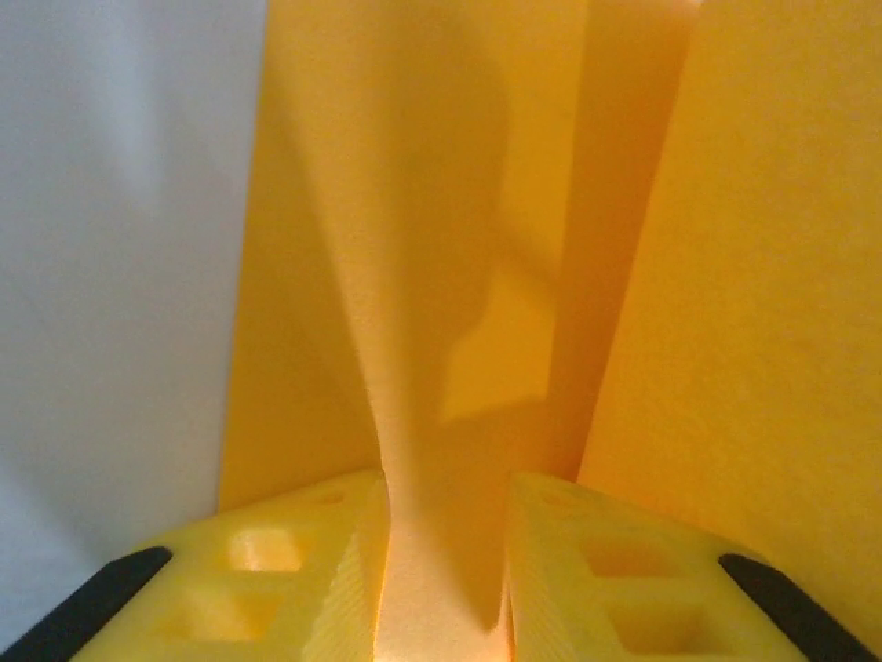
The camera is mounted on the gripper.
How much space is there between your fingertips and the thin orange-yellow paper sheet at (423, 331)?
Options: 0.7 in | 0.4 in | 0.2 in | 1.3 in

1.3 in

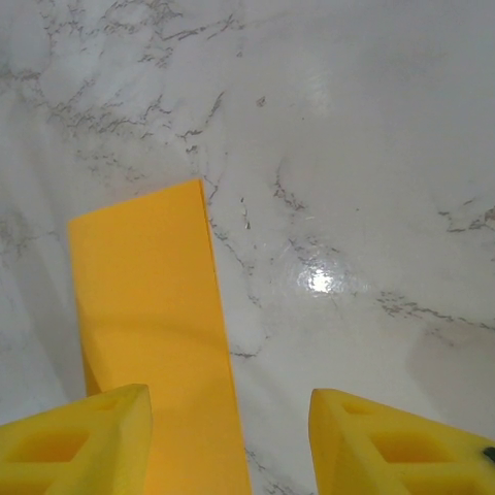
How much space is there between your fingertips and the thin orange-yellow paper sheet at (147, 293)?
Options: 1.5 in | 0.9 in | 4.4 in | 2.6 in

4.4 in

